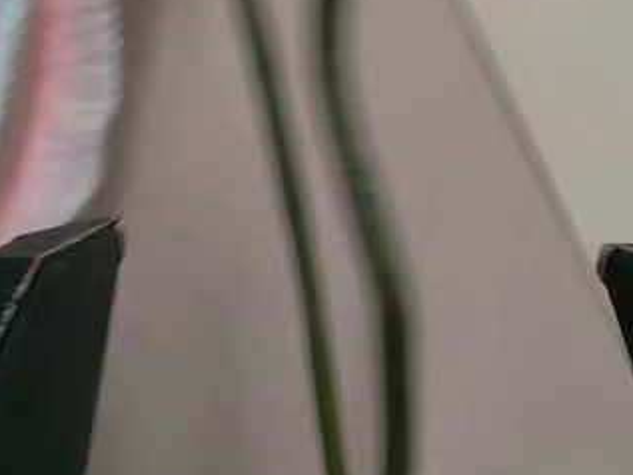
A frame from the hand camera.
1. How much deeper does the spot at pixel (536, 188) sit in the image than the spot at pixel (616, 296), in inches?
7.8
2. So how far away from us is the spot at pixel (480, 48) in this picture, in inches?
12.1
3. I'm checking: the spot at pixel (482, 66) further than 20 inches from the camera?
nope
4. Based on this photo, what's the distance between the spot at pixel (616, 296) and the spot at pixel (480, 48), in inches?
8.9
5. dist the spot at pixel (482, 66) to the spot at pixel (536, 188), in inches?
2.0
